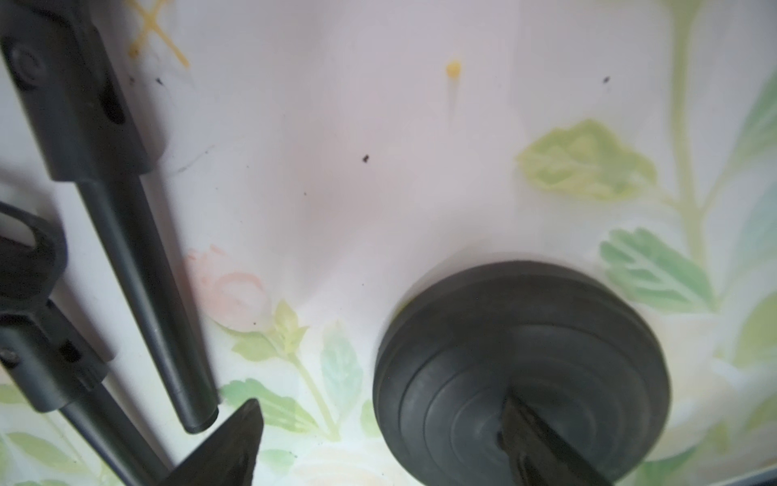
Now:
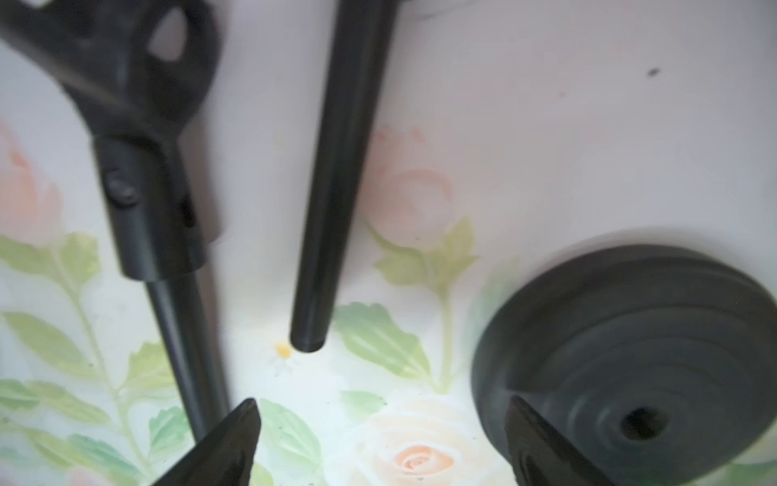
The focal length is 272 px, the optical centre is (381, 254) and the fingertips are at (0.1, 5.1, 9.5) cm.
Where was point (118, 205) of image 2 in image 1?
[10, 365]
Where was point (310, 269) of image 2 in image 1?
[167, 370]
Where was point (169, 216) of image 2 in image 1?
[55, 359]
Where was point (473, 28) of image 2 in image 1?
[217, 167]
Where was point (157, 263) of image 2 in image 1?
[62, 391]
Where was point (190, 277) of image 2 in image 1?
[97, 392]
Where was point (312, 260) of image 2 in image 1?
[165, 361]
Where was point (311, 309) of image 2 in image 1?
[186, 399]
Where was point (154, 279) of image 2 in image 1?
[64, 404]
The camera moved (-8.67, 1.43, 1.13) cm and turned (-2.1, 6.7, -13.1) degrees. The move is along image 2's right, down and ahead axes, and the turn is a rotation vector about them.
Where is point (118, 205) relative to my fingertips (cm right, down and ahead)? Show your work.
Same point in image 1: (10, 365)
Lens distortion: small
Without the rotation = (10, 365) rotated by (2.1, -6.7, 13.1) degrees = (-113, 268)
Shift in x = -113 - 118 = -231 px
Pixels from centre = -113 - 381 = -494 px
Depth = (focal length * move right - pixels from centre * move ahead) / shift = (272 * (-8.67) - (-494) * 1.13) / (-231) = (-2358.24 - (-558.22)) / (-231) = -1800.02 / (-231) = 7.8 cm
Right of the camera = (x - centre x) * depth / focal length = (118 - 381) * 7.8 / 272 = -7.5 cm
Down from the camera = (y - centre y) * depth / focal length = (205 - 254) * 7.8 / 272 = -1.4 cm
From the fingertips = (right, down, depth) - fingertips = (-7.5, -1.4, 7.8) - (0.1, 5.1, 9.5) = (-7.6, -6.5, -1.7) cm
Between the fingers? no
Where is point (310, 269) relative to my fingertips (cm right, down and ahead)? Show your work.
Same point in image 1: (167, 370)
Lens distortion: small
Without the rotation = (167, 370) rotated by (2.1, -6.7, 13.1) degrees = (91, 311)
Shift in x = 91 - 310 = -219 px
Pixels from centre = 91 - 381 = -290 px
Depth = (focal length * move right - pixels from centre * move ahead) / shift = (272 * (-8.67) - (-290) * 1.13) / (-219) = (-2358.24 - (-327.7)) / (-219) = -2030.54 / (-219) = 9.3 cm
Right of the camera = (x - centre x) * depth / focal length = (310 - 381) * 9.3 / 272 = -2.4 cm
Down from the camera = (y - centre y) * depth / focal length = (269 - 254) * 9.3 / 272 = 0.5 cm
From the fingertips = (right, down, depth) - fingertips = (-2.4, 0.5, 9.3) - (0.1, 5.1, 9.5) = (-2.5, -4.6, -0.2) cm
Between the fingers? no
